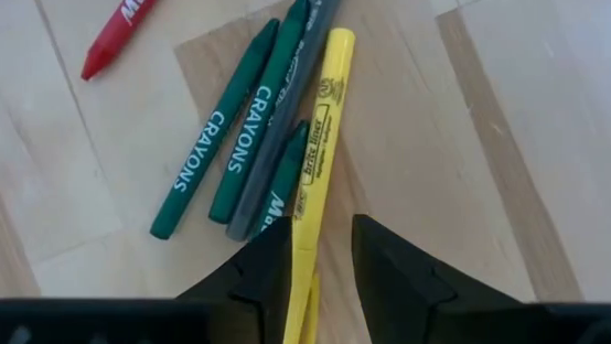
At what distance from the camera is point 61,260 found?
0.14 m

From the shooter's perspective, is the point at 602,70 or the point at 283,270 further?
the point at 602,70

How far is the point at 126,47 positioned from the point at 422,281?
0.13 meters

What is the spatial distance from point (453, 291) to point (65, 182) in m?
0.14

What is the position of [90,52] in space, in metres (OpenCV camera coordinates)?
(-0.079, -0.044, 0.127)

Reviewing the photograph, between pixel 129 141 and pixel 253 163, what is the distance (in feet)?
0.16

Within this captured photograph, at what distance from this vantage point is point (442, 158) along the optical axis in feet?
0.42

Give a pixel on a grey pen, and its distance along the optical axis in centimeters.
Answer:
[289,113], 12.6 centimeters

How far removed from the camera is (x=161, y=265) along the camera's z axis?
0.14 meters

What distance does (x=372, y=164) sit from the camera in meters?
0.13

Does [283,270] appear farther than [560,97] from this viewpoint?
No

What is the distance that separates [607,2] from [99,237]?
0.20 meters

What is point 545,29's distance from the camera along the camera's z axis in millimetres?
125

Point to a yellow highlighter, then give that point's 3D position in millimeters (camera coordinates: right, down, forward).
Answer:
[311, 157], at (2, -5, 123)

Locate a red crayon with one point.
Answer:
(124, 19)

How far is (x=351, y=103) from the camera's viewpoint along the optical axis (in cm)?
12.9

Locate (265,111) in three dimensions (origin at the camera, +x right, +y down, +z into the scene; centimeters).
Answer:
(-1.4, -2.1, 12.5)

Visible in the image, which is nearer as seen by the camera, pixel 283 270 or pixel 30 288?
pixel 283 270

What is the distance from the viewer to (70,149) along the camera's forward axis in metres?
0.14

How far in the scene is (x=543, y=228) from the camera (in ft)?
0.42
